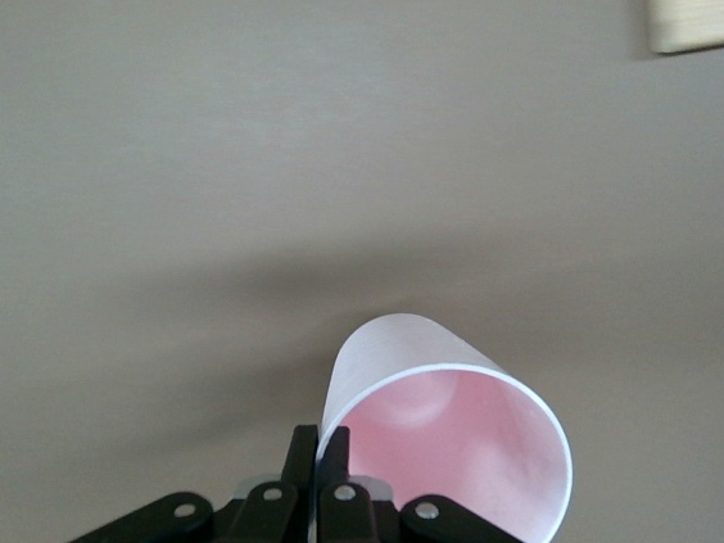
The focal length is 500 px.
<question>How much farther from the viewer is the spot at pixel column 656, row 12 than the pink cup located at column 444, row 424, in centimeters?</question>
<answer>5.6</answer>
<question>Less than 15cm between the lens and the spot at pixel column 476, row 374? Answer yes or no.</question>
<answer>no</answer>
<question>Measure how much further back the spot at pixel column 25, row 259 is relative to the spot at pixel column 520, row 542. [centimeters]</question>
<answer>16.8</answer>
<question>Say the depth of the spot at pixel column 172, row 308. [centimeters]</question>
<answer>28.2</answer>
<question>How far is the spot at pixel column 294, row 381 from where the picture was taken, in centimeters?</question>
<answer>29.7</answer>
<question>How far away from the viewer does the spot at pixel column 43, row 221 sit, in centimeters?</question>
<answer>26.6</answer>
